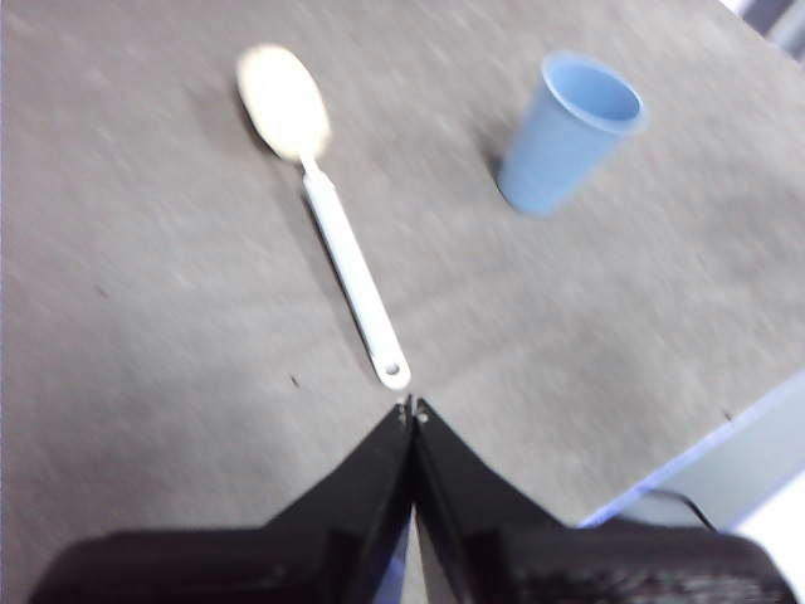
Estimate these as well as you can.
Do you need to move left to be aligned with the brush?
Yep
Determine the axial distance between the fingertips and the cup. Give it in centimetres. Reply in plain English.
About 33.4 centimetres.
Does the cup appear on the right-hand side relative to the gripper?
Yep
Along the gripper's pointing direction, would the brush lie beyond a 10 centimetres advance?
Yep
Given the wrist camera frame, should the end effector be moved up or down to point directly at the cup? Reply in plain English.
Up, in the image.
